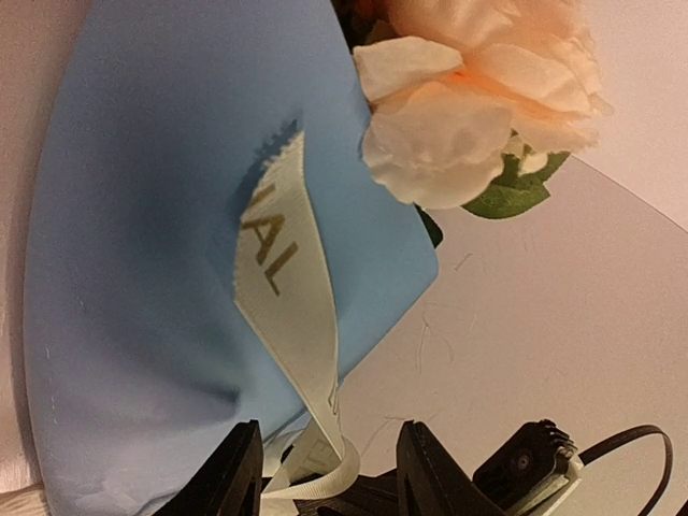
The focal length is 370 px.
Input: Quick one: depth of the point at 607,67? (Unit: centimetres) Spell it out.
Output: thirty-five centimetres
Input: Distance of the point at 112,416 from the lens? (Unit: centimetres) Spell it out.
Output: eight centimetres
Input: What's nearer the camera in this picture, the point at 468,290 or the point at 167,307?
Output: the point at 167,307
